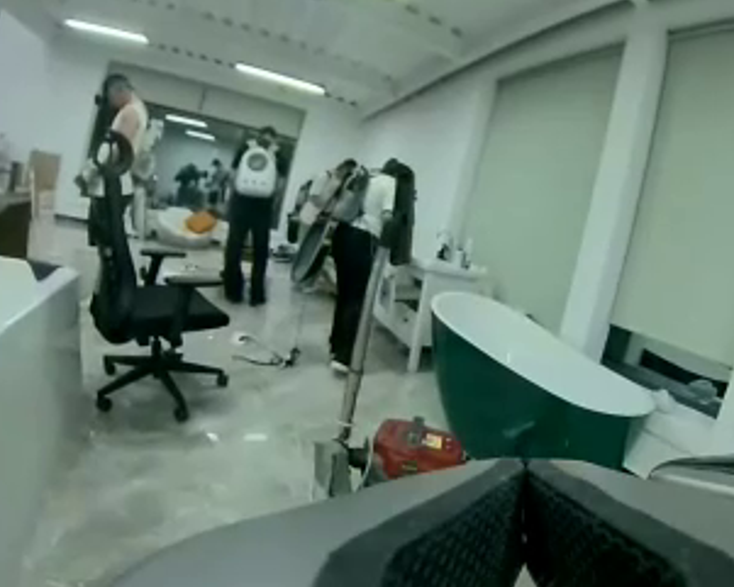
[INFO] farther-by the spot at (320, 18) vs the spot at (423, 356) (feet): 2
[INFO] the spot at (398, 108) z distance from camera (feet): 16
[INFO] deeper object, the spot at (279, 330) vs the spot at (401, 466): spot at (279, 330)
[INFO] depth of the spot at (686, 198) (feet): 4
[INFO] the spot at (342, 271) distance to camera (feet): 8
